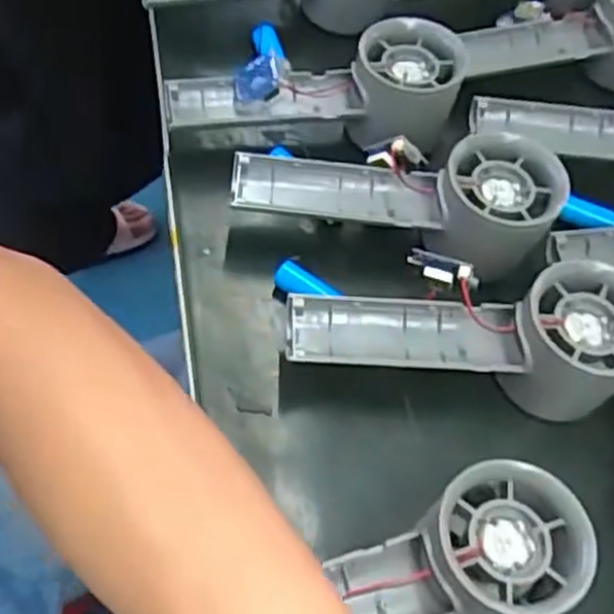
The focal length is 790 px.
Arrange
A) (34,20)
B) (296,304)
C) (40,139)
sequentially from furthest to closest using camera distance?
(40,139) → (34,20) → (296,304)

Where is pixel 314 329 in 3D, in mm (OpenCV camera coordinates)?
(3, 10, 366)

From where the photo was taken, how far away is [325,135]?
454 millimetres

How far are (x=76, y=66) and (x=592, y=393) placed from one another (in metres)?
0.54

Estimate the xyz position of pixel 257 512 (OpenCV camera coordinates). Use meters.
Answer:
(-0.015, 0.062, 0.237)

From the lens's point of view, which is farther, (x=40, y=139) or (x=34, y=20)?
(x=40, y=139)

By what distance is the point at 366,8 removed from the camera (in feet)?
1.59

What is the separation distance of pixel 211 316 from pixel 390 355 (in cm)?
9.2

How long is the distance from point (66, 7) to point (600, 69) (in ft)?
1.34

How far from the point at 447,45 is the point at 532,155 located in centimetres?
7.9

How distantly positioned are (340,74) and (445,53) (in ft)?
0.19

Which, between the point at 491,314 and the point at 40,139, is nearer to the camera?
the point at 491,314

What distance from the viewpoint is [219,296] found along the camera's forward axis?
1.302ft

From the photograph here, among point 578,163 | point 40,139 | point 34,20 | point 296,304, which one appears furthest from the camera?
point 40,139

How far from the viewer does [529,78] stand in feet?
1.49

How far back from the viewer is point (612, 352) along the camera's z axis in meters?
0.35

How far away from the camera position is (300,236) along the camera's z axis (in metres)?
0.42

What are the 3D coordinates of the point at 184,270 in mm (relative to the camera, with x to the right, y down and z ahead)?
(-63, -19, 399)

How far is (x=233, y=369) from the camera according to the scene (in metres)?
0.37

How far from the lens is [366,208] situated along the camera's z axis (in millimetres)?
412

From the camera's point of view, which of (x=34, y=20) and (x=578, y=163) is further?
(x=34, y=20)

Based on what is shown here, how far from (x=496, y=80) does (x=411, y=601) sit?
28.4cm

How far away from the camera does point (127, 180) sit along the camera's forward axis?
87.3 cm
